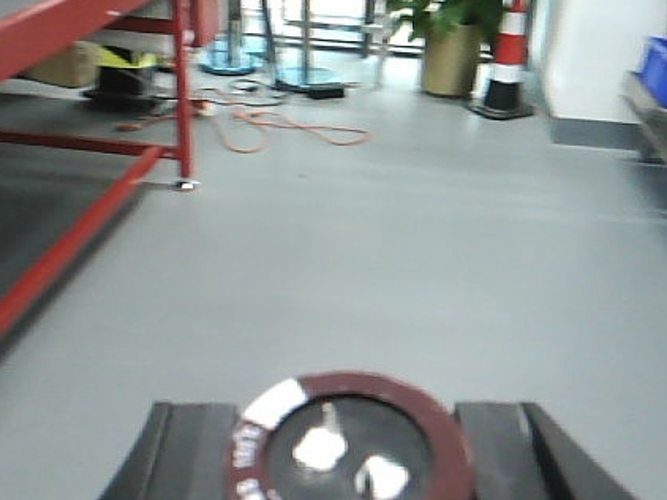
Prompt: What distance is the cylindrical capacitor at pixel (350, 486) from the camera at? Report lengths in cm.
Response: roughly 9.5 centimetres

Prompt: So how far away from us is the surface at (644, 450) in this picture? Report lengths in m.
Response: roughly 1.600 metres

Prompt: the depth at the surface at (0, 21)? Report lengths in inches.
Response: roughly 59.4 inches

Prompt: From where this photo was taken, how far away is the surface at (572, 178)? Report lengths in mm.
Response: roughly 2734 millimetres

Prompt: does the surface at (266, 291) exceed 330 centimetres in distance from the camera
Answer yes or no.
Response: no

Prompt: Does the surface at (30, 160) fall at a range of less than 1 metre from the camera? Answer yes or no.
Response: no

